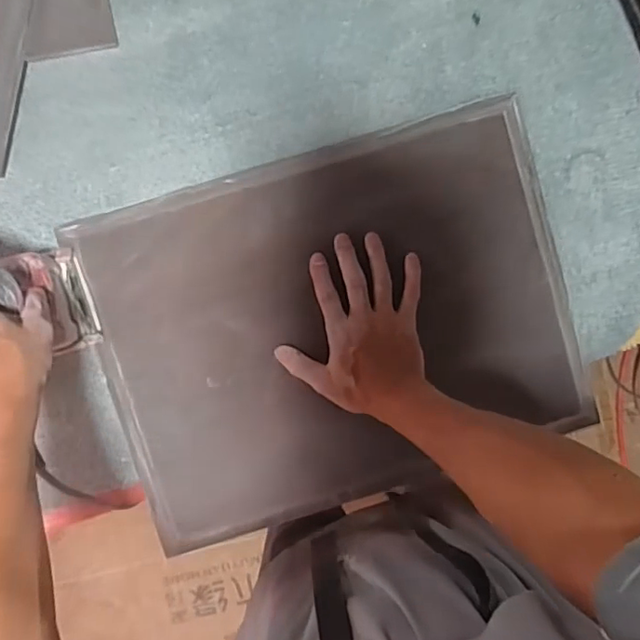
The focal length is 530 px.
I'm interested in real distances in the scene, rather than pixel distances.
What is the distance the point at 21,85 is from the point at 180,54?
16.4 centimetres

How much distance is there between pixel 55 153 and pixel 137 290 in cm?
16.6

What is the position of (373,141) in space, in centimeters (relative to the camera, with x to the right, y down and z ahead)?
(5.6, -18.9, 57.4)

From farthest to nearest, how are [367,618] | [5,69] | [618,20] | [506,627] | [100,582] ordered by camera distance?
[100,582], [618,20], [5,69], [367,618], [506,627]

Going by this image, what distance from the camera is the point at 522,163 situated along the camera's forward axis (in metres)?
0.581

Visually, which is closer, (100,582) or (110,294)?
(110,294)

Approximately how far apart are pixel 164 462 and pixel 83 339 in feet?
0.511

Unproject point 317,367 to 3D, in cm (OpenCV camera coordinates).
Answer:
(-0.3, 5.0, 55.5)

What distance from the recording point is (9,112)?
53.5cm

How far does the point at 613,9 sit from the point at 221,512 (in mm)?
695

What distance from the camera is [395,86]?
57.6 cm

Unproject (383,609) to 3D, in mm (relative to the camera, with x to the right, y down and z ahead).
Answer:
(53, 244, 444)

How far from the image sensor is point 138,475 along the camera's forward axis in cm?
57.7

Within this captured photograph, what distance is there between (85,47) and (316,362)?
39.9 cm

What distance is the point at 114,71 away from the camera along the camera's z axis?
0.556 metres

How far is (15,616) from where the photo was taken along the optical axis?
1.026ft

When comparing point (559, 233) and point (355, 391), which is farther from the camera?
point (559, 233)

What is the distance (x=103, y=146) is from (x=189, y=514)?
0.402 m

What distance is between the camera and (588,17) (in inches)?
23.35

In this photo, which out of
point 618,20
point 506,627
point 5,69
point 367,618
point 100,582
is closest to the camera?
point 506,627

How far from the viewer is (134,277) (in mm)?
558

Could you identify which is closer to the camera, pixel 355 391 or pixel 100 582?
pixel 355 391

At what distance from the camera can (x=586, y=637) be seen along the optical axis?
0.302 meters
